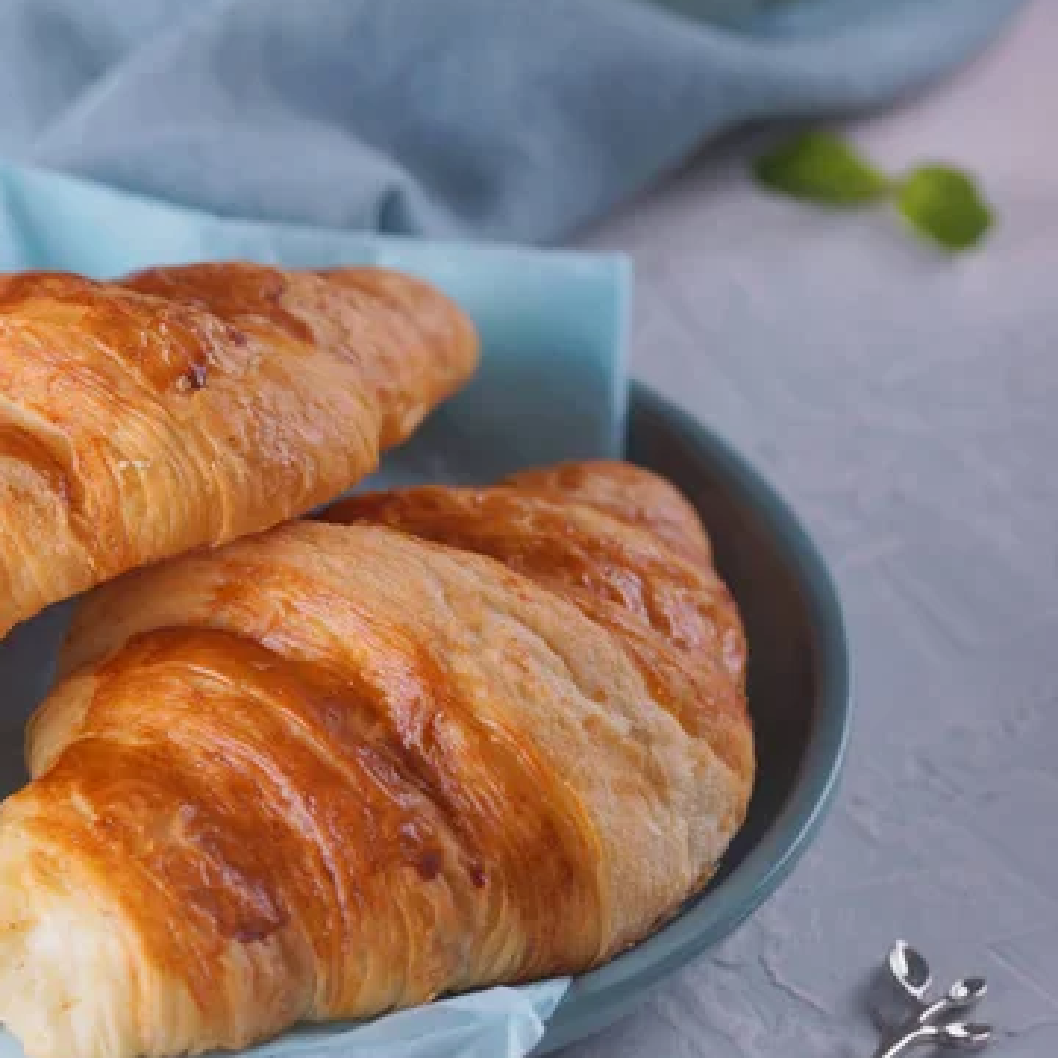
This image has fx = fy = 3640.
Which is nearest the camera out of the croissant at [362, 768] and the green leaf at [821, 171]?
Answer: The croissant
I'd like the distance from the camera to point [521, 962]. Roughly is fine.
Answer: About 559 mm
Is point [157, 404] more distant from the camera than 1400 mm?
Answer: No
